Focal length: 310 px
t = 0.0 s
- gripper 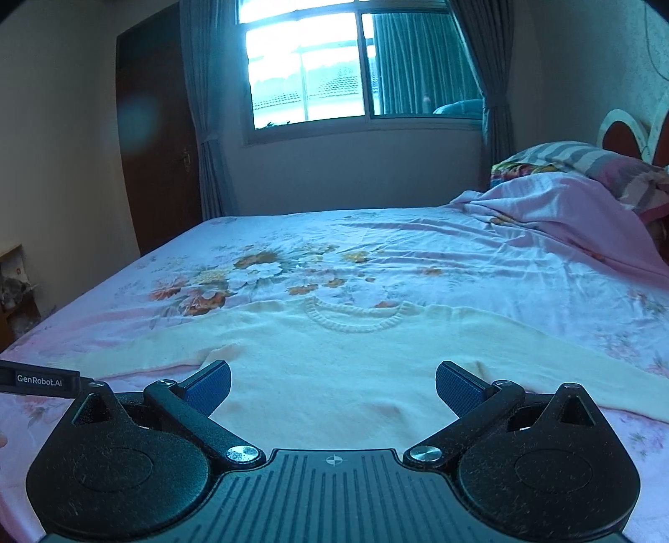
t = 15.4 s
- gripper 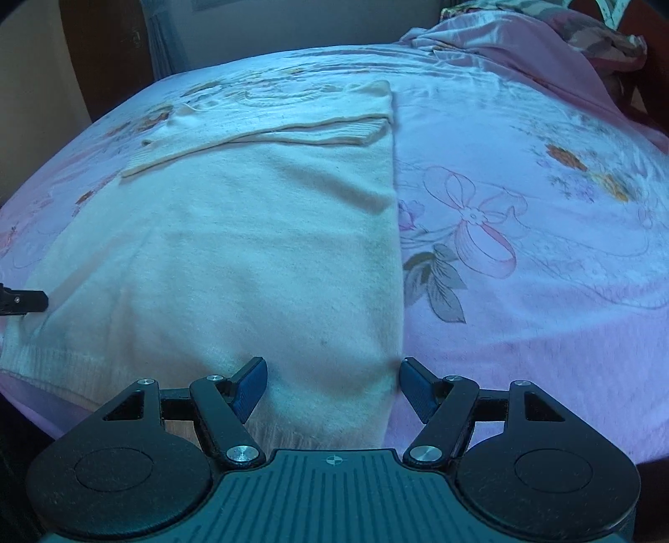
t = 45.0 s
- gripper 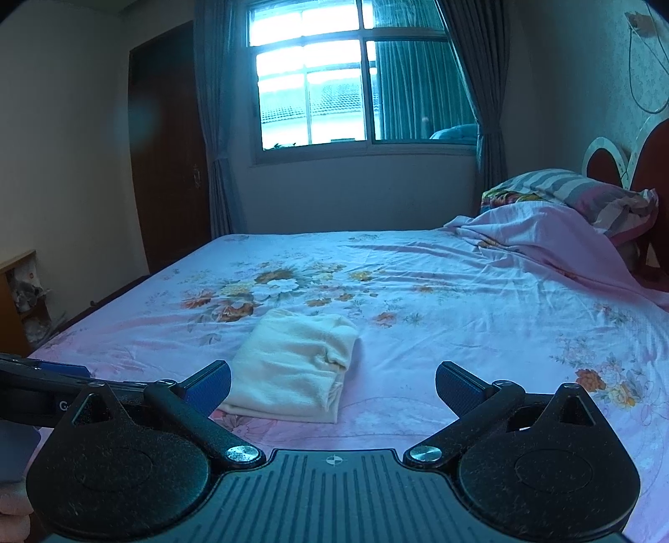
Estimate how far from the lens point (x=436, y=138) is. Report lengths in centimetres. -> 207.4 cm
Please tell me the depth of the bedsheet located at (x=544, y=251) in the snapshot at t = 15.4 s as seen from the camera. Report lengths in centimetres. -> 19.3 cm
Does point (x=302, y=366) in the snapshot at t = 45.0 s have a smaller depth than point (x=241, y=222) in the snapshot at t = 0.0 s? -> yes
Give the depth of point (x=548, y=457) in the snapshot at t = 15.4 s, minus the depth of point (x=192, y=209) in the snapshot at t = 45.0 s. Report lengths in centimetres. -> -228.8 cm
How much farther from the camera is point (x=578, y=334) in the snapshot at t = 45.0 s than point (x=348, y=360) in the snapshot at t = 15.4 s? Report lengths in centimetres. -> 34.3 cm
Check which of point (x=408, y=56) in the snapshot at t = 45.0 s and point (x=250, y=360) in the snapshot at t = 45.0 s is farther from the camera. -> point (x=408, y=56) in the snapshot at t = 45.0 s
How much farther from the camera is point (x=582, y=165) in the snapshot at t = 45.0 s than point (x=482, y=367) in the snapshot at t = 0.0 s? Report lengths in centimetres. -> 79.5 cm
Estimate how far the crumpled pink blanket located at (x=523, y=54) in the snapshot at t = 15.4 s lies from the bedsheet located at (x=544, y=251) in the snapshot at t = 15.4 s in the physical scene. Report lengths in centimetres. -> 75.0 cm
